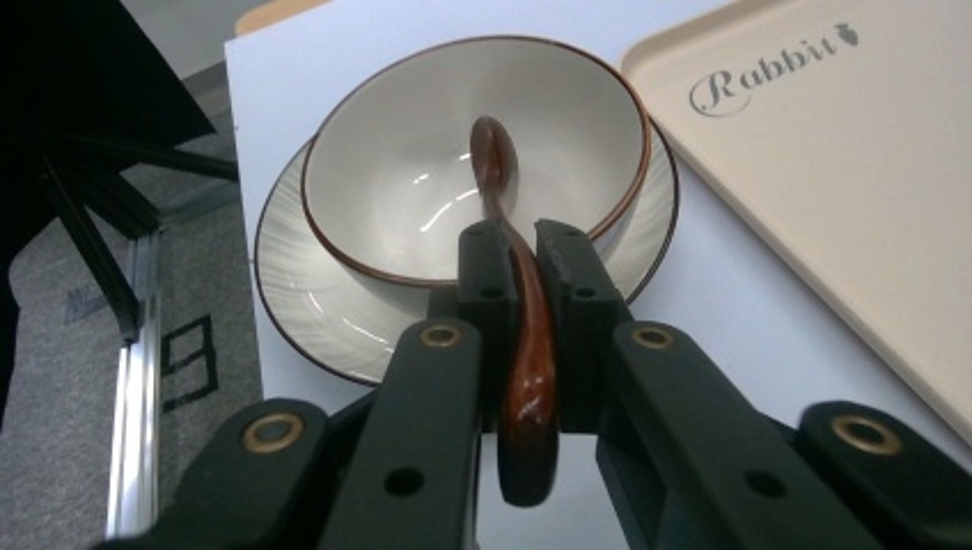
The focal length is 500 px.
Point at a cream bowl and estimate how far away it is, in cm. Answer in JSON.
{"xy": [390, 193], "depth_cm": 21.5}
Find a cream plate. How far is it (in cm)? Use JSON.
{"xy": [342, 324], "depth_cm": 19.8}
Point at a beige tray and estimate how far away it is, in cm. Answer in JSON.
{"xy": [805, 95], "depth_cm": 24.6}
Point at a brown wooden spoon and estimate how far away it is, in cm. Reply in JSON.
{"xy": [528, 406], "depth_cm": 8.0}
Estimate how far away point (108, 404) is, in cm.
103.8
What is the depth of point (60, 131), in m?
1.076
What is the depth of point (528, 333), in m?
0.088
